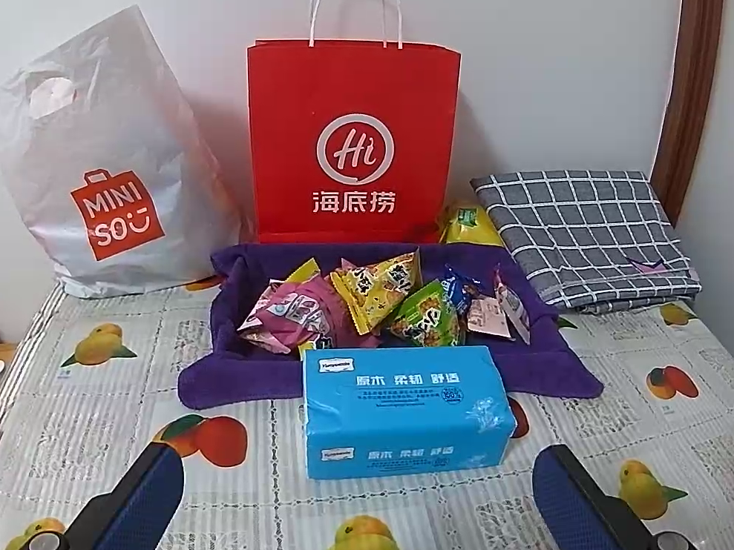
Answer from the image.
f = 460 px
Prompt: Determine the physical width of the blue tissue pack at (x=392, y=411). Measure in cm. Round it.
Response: about 10 centimeters

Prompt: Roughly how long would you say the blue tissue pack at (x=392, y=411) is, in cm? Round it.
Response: about 15 centimeters

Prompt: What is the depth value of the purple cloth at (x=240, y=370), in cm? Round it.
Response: about 37 centimeters

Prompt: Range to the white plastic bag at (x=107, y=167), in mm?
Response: about 393 millimeters

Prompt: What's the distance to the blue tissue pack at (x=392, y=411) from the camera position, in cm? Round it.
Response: about 32 centimeters

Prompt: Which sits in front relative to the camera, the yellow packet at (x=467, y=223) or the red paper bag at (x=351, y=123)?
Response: the red paper bag

